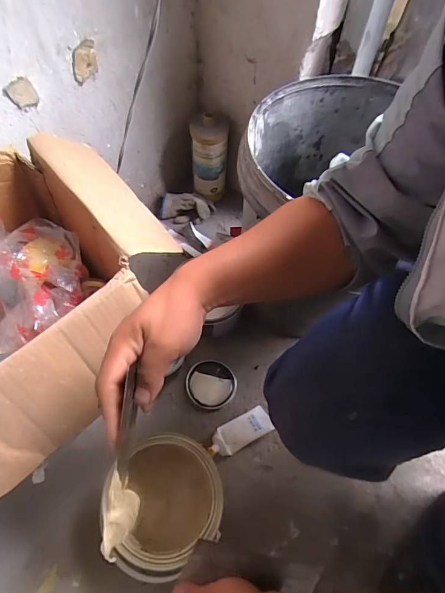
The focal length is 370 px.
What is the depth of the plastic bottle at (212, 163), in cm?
84.5
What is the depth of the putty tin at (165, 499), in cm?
55.3
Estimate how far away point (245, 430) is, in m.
0.645
